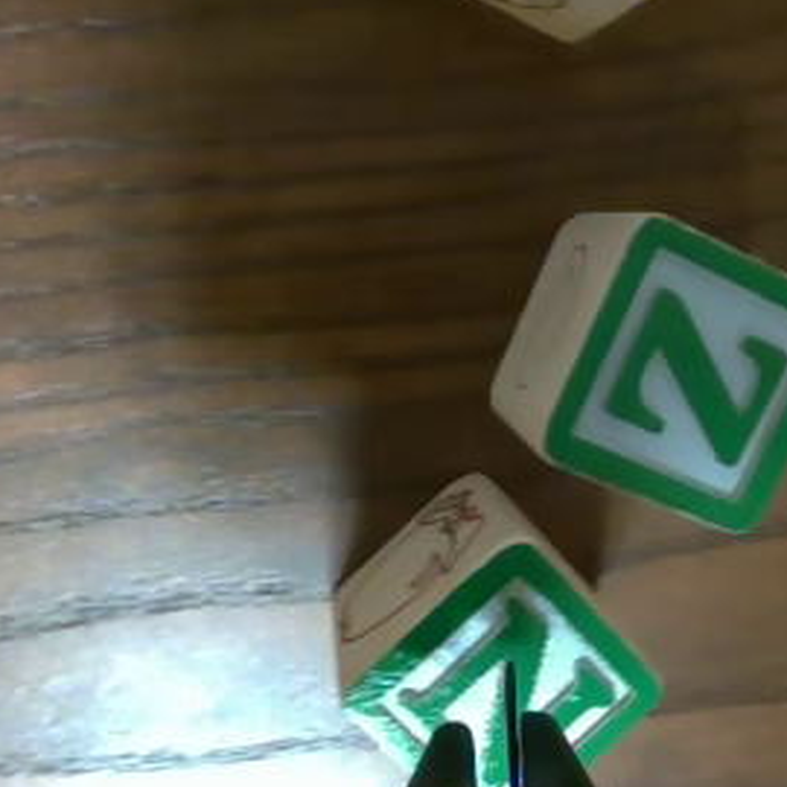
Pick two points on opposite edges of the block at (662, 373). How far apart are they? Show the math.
Physical size ≈ 2.9 cm
Edge pixels: (610, 483), (723, 246)
Apparent size = √((723 - 610)² + (483 - 246)²) = 263 px
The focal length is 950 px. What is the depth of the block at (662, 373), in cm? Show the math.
Distance = focal length · physical size / apparent size = 950 · 2.9 / 263 = 10.5 cm
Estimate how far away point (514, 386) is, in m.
0.125
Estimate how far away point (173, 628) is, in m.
0.135
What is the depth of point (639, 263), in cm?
10.4
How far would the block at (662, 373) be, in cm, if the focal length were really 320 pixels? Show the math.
Distance = focal length · physical size / apparent size = 320 · 2.9 / 263 = 3.5 cm
